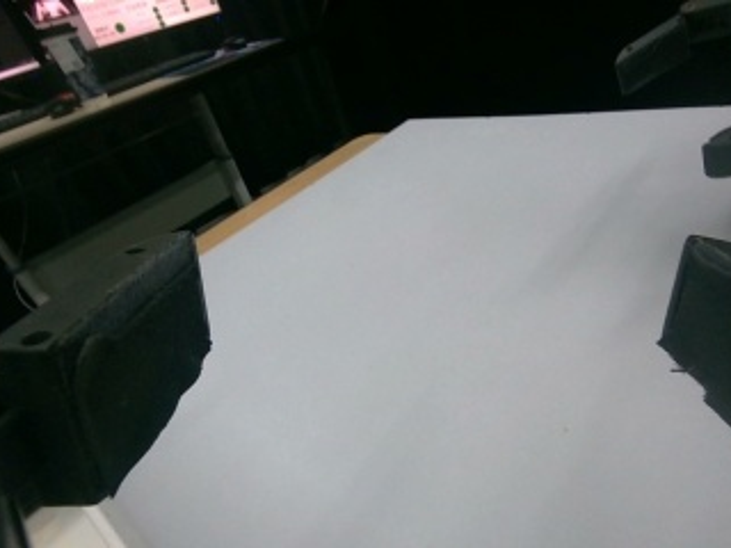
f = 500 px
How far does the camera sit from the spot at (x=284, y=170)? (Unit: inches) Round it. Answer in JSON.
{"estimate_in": 101}
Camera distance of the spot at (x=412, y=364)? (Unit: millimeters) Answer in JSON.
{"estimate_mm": 286}
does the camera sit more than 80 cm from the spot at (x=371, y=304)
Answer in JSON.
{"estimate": false}
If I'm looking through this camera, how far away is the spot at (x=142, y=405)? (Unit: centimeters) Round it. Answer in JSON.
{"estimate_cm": 8}
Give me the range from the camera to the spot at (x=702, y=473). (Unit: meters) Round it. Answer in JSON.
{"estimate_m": 0.19}
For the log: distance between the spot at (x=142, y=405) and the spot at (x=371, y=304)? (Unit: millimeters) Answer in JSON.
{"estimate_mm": 274}
